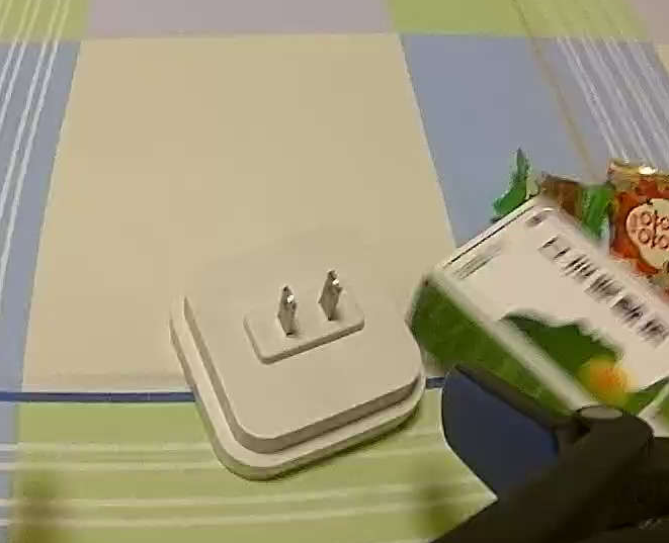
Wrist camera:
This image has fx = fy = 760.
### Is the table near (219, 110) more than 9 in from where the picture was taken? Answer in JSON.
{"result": true}

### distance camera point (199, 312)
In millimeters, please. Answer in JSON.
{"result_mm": 216}

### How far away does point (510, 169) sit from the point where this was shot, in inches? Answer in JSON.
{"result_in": 11.5}

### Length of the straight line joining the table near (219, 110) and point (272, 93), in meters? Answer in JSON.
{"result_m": 0.025}

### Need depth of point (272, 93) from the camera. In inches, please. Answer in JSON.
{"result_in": 11.8}

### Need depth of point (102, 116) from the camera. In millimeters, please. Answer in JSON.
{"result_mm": 279}

